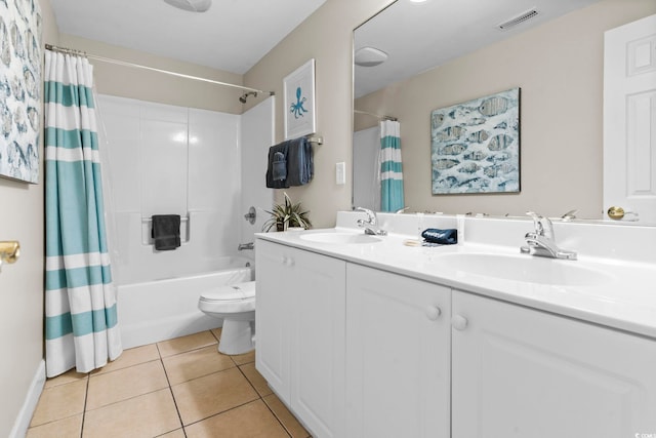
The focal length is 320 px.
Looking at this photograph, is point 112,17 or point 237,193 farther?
point 237,193

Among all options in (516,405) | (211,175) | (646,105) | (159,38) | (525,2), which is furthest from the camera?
(211,175)

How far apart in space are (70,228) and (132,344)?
0.88 m

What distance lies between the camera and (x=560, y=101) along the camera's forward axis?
3.42 ft

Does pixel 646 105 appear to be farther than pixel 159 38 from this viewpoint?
No

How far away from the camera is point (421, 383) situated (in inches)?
31.0

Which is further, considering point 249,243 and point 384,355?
point 249,243

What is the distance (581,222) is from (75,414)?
2225 mm

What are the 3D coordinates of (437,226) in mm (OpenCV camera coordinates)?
(486, 32, 1412)

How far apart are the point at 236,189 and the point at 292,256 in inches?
86.9

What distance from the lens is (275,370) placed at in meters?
1.49

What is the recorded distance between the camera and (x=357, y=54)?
1.84 m

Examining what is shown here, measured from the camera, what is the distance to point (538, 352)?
575 millimetres

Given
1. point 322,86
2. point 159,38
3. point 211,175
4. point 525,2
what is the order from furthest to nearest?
point 211,175
point 159,38
point 322,86
point 525,2

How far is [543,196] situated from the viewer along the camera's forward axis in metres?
1.09

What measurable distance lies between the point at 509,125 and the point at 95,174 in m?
2.18

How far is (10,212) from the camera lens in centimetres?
122

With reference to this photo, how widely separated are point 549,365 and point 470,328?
149 millimetres

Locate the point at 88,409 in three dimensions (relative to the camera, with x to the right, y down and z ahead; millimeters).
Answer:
(-1141, 909, 1513)

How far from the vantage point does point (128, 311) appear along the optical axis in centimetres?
215

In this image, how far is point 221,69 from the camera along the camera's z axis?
126 inches

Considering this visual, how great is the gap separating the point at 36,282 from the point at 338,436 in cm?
168

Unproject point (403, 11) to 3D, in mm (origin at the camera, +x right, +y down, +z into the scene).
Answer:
(375, -1029, 1577)
